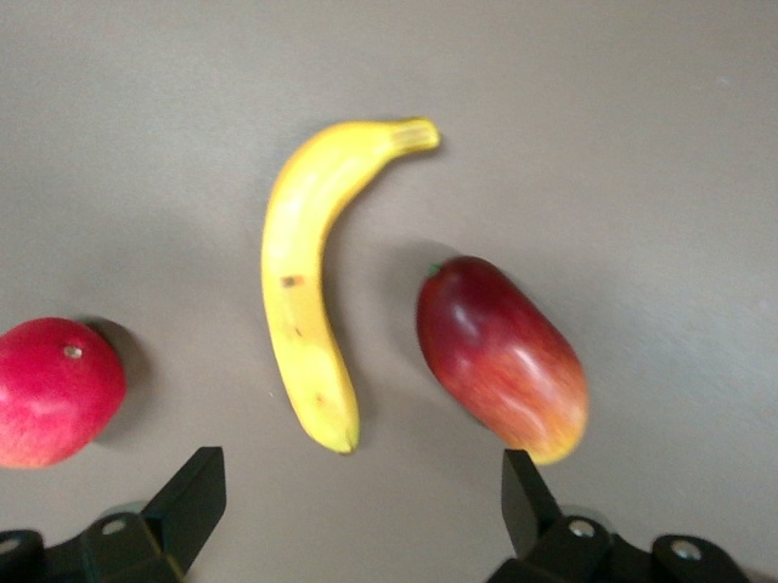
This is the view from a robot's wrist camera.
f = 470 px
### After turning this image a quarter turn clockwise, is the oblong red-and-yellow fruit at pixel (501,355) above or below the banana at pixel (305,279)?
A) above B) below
B

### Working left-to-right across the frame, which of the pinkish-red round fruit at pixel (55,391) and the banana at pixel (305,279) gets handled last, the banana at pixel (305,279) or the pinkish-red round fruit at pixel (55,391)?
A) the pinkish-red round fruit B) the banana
B

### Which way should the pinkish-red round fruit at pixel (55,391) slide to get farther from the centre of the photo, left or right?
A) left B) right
A

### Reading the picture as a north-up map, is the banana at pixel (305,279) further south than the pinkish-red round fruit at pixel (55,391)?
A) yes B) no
B

